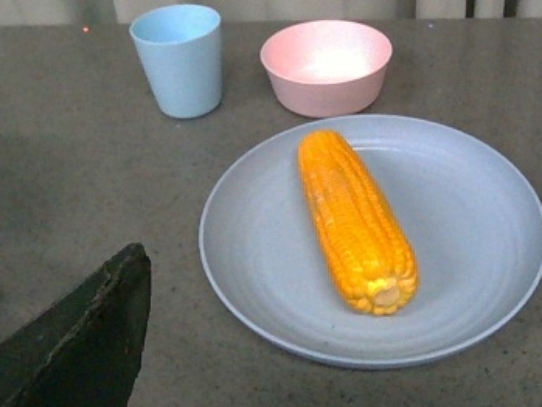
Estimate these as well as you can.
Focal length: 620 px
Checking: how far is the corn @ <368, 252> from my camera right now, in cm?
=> around 35.1 centimeters
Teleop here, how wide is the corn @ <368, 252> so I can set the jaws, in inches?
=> around 1.8 inches
